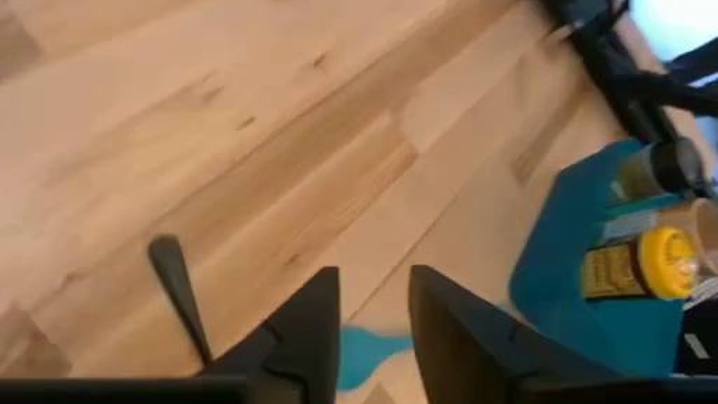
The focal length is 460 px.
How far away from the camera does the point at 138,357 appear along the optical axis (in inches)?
8.70

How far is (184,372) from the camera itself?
23.1 centimetres

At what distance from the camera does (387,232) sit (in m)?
0.33

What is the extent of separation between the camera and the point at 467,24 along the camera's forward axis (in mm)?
432

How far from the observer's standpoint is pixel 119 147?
240 mm

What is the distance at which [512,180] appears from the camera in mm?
414

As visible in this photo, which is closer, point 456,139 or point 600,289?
point 600,289

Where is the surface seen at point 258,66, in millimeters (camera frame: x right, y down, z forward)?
(-67, -90, 299)

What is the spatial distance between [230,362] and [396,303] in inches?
10.30

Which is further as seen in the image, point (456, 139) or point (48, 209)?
point (456, 139)

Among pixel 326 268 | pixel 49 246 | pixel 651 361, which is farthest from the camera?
pixel 651 361

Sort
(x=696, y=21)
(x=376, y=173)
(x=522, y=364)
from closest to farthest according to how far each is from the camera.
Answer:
(x=522, y=364) < (x=376, y=173) < (x=696, y=21)

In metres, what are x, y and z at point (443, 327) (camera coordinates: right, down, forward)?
(0.015, 0.022, 0.081)

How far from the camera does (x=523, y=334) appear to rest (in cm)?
7.1

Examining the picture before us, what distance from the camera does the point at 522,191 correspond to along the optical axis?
1.372ft

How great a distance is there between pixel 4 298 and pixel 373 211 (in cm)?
21.5

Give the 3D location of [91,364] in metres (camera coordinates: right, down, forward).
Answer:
(-0.128, 0.078, 0.210)

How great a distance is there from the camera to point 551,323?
0.35 metres

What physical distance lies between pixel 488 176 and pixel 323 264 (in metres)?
0.18

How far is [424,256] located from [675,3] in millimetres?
3272

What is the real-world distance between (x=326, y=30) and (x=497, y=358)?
31.5 cm

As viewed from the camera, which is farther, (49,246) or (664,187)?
(664,187)

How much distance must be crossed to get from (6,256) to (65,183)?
0.04 meters
